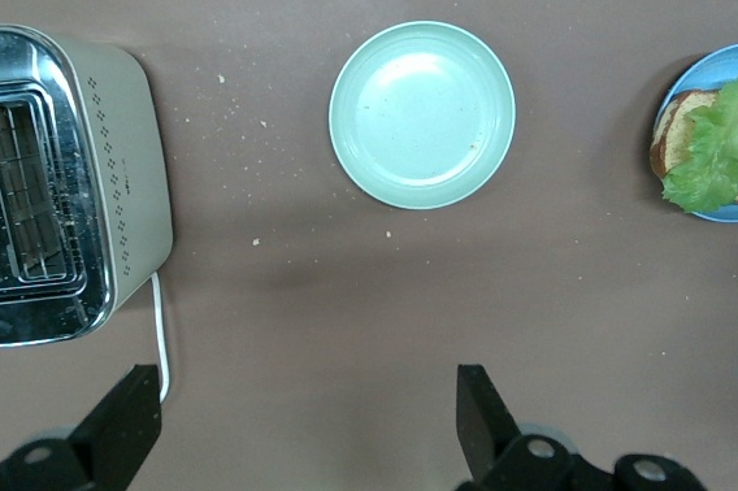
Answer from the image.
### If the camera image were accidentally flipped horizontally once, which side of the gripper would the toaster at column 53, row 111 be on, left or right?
Right.

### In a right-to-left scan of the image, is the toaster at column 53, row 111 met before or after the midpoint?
After.

